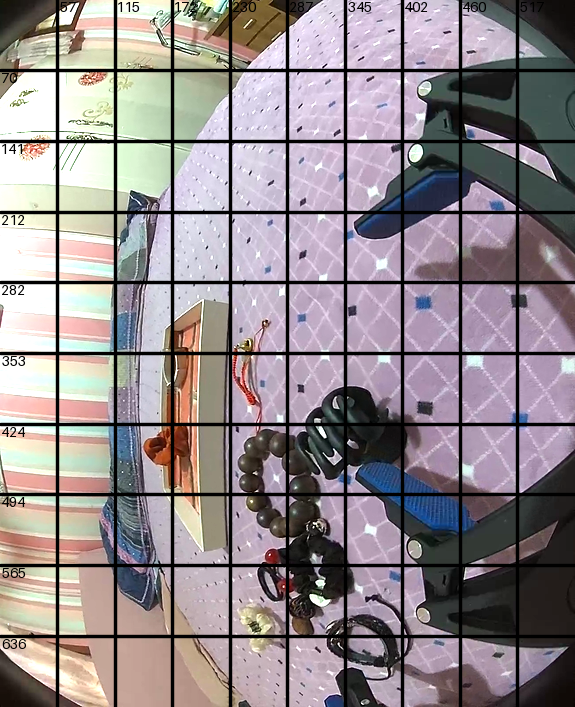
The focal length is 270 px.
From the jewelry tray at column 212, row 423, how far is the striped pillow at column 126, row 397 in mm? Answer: Around 931 millimeters
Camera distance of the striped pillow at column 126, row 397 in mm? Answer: Around 1023 millimeters
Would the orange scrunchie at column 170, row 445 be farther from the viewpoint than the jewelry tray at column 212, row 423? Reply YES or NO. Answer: YES
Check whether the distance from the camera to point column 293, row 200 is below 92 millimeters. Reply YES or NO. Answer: NO
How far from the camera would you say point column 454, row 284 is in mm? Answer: Around 111 millimeters
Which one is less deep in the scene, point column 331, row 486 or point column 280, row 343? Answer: Point column 331, row 486
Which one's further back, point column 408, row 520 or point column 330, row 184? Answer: Point column 330, row 184
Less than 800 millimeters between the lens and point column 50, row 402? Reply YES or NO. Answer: NO
